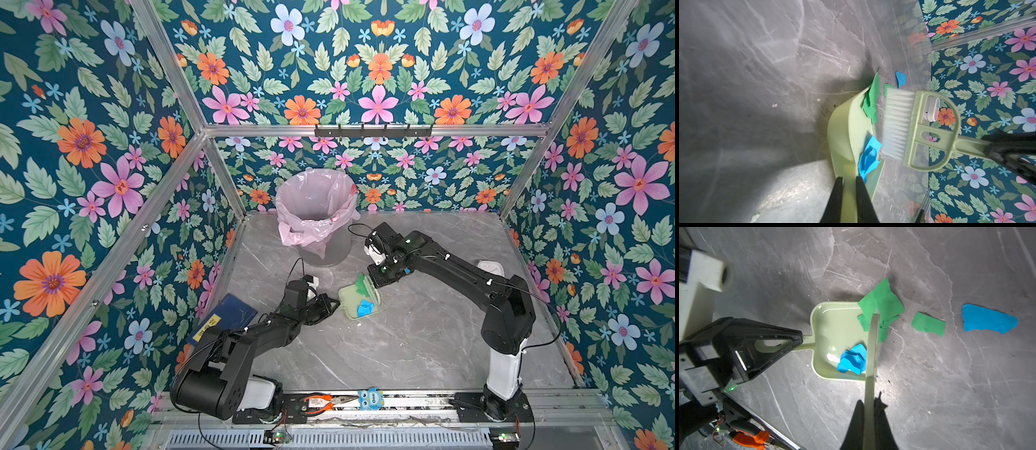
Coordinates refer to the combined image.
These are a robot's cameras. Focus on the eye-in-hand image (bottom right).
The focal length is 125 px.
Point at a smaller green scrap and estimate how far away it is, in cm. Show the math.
Location: (928, 322)
Edges: (913, 319), (943, 331)
Size in the image = sqrt((943 - 913)^2 + (331 - 319)^2) = 32 px
Real size ≈ 4.9 cm
Depth = focal length * real size / size in the image = 125 * 4.9 / 32 = 19.1 cm
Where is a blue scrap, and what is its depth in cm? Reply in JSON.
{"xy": [988, 320], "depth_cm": 17.9}
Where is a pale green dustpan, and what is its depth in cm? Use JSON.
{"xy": [834, 327], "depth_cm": 22.8}
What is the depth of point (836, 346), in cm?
23.2
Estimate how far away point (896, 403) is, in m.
0.227
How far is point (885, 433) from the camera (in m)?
0.062
